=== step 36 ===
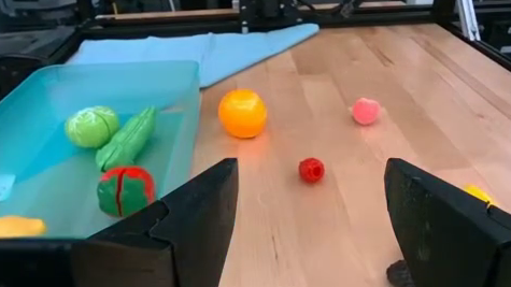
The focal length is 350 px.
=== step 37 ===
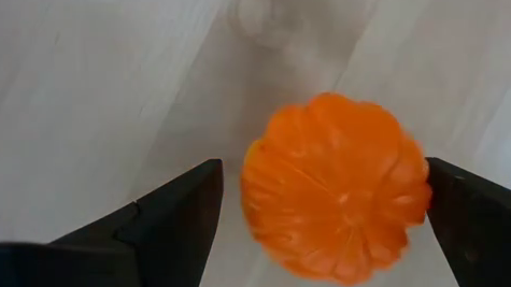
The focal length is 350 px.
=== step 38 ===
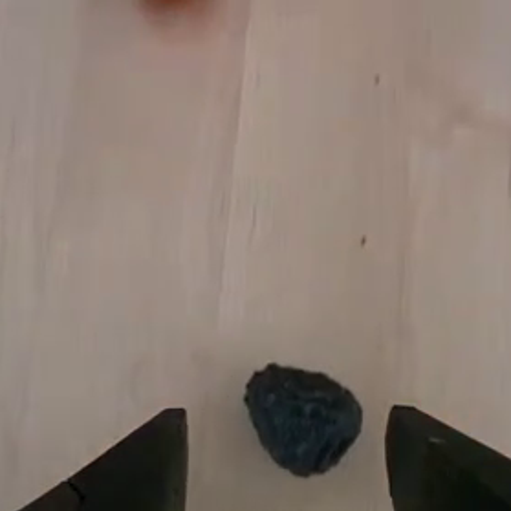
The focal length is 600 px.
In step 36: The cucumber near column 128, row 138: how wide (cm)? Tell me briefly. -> Roughly 3.4cm.
